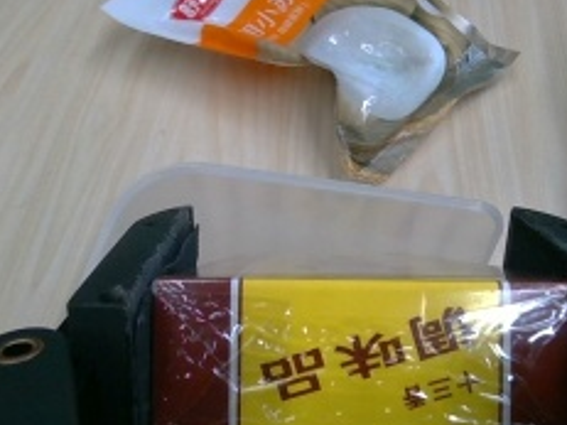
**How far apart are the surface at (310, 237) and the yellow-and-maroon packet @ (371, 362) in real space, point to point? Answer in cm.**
~12.0cm

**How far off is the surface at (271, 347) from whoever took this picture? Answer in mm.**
Approximately 72mm.

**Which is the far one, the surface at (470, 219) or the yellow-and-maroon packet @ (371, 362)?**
The surface at (470, 219) is farther.

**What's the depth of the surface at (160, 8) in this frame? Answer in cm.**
Roughly 32.0cm.

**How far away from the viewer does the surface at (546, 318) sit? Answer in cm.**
I'd estimate 7.2cm.

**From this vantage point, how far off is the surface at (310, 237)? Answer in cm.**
That's 19.1cm.

